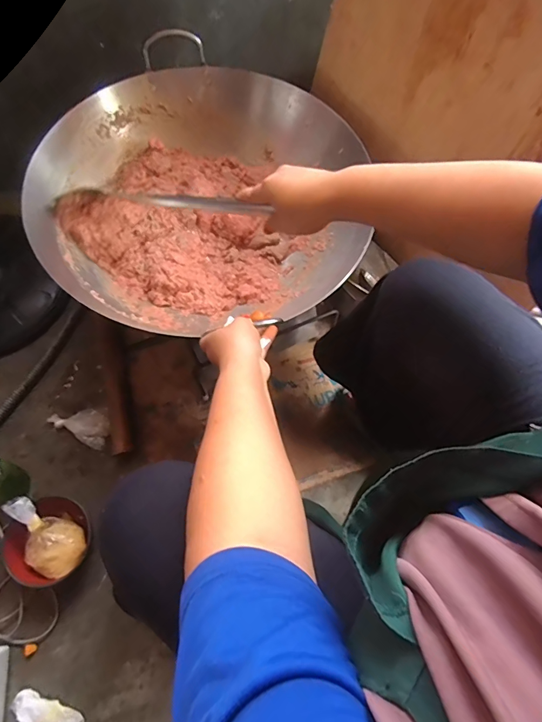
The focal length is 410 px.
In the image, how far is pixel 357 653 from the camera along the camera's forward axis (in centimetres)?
22.0

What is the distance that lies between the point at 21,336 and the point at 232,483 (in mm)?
807

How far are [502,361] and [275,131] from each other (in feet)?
2.08

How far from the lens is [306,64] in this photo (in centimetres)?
108.4

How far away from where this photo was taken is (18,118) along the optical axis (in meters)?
0.97

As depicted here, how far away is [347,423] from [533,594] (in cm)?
72.2

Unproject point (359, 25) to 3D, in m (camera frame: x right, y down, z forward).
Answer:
(0.153, -0.579, 0.710)

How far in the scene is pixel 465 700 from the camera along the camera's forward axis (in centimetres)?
14.5

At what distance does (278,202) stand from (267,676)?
0.41 m

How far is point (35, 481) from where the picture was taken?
80.8 cm

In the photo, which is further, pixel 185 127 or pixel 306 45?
pixel 306 45

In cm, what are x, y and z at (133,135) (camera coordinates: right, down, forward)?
(-28.1, -46.0, 83.8)

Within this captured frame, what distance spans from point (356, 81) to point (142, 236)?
1.618 feet

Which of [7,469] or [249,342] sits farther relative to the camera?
[7,469]

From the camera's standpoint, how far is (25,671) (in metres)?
0.68

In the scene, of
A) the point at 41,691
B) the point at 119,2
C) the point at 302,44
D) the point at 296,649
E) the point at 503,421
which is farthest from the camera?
the point at 302,44

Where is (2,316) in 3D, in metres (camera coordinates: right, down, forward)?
(-0.588, -0.098, 0.900)

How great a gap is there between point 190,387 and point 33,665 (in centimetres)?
54.2

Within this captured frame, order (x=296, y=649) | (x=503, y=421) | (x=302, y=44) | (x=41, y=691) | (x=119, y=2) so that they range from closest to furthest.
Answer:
(x=296, y=649) → (x=503, y=421) → (x=41, y=691) → (x=119, y=2) → (x=302, y=44)

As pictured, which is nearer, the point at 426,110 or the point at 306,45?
the point at 426,110

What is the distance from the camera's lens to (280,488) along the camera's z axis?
1.071ft

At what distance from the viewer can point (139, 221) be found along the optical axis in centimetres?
75.4

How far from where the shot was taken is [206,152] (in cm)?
91.1
